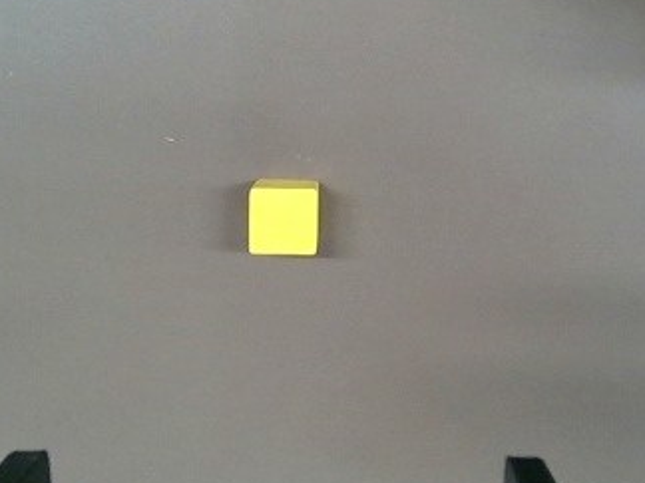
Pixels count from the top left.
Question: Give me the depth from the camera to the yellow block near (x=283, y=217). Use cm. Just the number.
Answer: 55.9

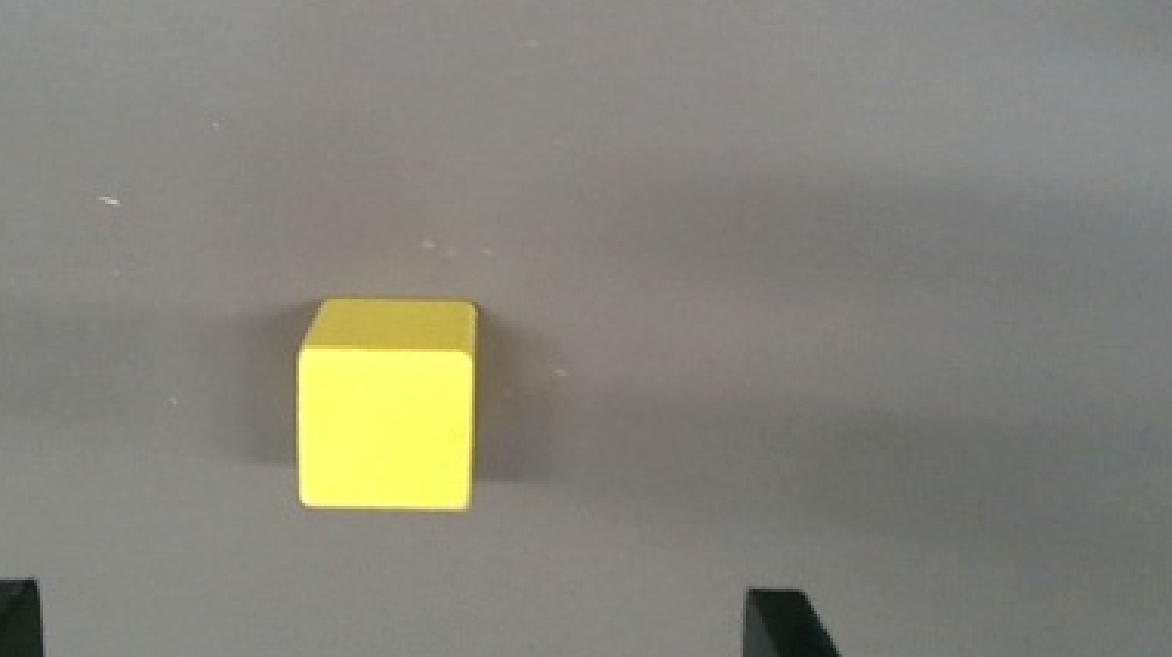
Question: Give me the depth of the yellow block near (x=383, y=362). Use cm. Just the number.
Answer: 33.7

